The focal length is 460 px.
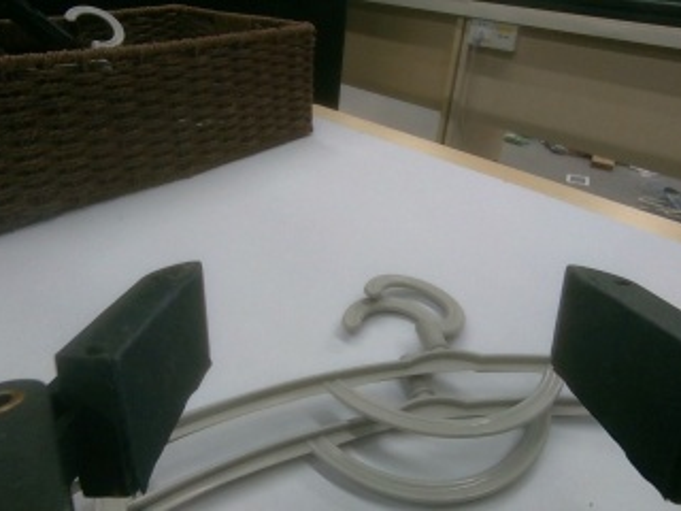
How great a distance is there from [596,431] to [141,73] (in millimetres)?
406

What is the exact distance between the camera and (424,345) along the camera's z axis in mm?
272

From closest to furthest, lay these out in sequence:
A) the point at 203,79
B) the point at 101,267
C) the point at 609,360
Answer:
the point at 609,360, the point at 101,267, the point at 203,79

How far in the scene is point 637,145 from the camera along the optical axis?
149.1 cm

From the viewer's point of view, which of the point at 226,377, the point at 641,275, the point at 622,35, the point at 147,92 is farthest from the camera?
the point at 622,35

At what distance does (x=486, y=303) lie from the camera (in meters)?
0.313

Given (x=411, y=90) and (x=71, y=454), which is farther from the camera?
(x=411, y=90)

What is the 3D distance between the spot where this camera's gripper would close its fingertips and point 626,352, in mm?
54

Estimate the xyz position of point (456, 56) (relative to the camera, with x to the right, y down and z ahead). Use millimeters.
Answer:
(435, -747, 1732)

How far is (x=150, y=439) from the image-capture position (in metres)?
0.070

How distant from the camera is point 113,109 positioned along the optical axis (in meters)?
0.374

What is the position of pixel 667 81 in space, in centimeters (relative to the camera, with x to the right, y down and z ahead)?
(97.2, -51.6, 137.1)

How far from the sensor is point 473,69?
1729 mm

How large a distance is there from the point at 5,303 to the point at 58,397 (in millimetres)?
280

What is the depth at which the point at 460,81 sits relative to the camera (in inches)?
70.21

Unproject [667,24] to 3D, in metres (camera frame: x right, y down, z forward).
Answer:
(0.912, -0.645, 1.286)

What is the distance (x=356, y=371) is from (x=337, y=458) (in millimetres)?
42

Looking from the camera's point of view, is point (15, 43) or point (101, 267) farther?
point (15, 43)

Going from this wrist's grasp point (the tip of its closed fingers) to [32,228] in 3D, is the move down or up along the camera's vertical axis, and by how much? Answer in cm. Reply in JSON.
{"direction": "up", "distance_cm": 2.7}

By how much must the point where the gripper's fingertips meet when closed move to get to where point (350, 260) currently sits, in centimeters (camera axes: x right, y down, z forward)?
(-0.1, -0.3, 23.3)

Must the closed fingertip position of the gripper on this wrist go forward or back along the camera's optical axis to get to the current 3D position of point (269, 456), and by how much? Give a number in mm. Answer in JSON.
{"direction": "forward", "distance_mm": 96}

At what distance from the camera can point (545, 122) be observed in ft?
5.399

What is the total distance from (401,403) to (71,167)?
31.4cm

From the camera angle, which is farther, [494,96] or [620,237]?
[494,96]

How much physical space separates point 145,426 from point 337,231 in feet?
1.035

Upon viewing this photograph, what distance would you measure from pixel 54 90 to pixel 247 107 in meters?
0.183

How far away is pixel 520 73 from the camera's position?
1.630m
